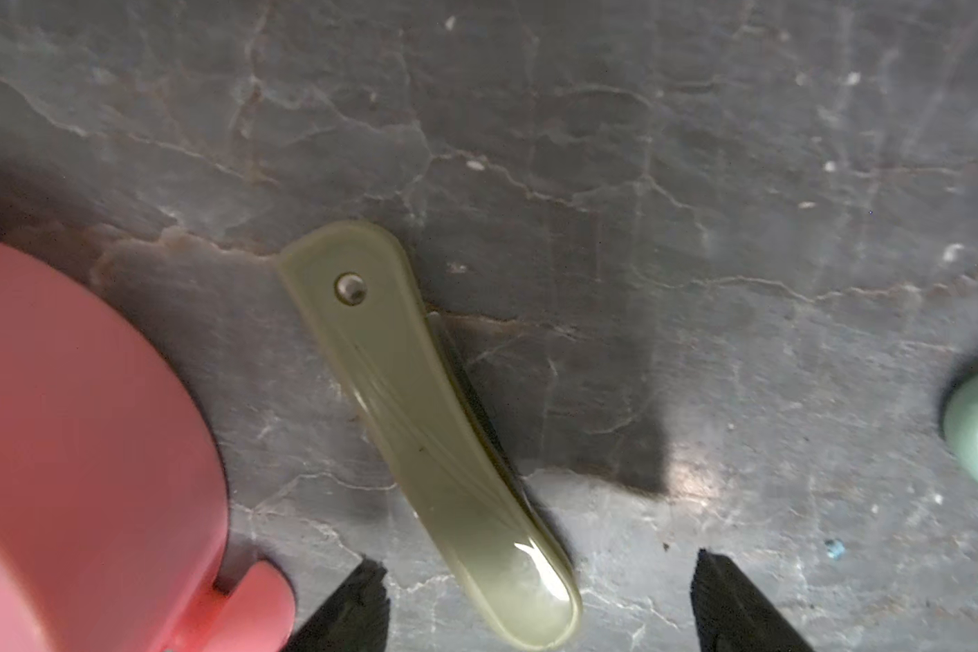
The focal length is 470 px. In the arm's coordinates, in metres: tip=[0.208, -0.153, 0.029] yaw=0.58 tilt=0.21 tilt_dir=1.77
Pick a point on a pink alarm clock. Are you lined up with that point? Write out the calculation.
Pink alarm clock: at (43, 434)
Going straight down, the gripper lands at: (540, 562)
Error right in the image ≈ -0.078 m
Error up in the image ≈ 0.039 m
Image right, in the arm's axes = (cos(yaw), sin(yaw)) = (cos(0.58), sin(0.58)) = (0.836, 0.548)
Image up, in the arm's axes = (-sin(yaw), cos(yaw)) = (-0.548, 0.836)
Move = error right * image right + error up * image up = -0.078 * (0.836, 0.548) + 0.039 * (-0.548, 0.836) = (-0.087, -0.010) m
Target = tip + move = (0.208, -0.153) + (-0.087, -0.010) = (0.121, -0.163) m
Length of the move = sqrt((-0.087)^2 + (-0.010)^2) = 0.088 m
Lined up (within 0.02 m)? 0.088 >= 0.02, so no
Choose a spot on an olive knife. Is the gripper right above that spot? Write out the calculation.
Olive knife: at (427, 427)
Going straight down, the gripper lands at: (540, 562)
Error right in the image ≈ -0.022 m
Error up in the image ≈ 0.031 m
Image right, in the arm's axes = (cos(yaw), sin(yaw)) = (cos(0.58), sin(0.58)) = (0.836, 0.548)
Image up, in the arm's axes = (-sin(yaw), cos(yaw)) = (-0.548, 0.836)
Move = error right * image right + error up * image up = -0.022 * (0.836, 0.548) + 0.031 * (-0.548, 0.836) = (-0.035, 0.014) m
Target = tip + move = (0.208, -0.153) + (-0.035, 0.014) = (0.173, -0.139) m
Length of the move = sqrt((-0.035)^2 + 0.014^2) = 0.038 m
Lined up (within 0.02 m)? 0.038 >= 0.02, so no
